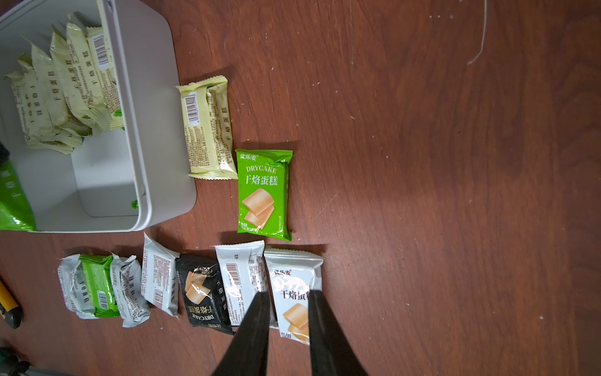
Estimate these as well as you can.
Say someone nudges the pale yellow packet at 208,130 straight away from the middle of the picture. Would it slide left or right?
Answer: Left.
If the photo were a map with north at the top, would the green packet at 263,191 be north of the pale yellow packet at 208,130?
Answer: No.
Measuring sideways from the pale yellow packet at 208,130, which edge of the frame, right or left, could a ruler reach in the shortest distance?
Answer: Left.
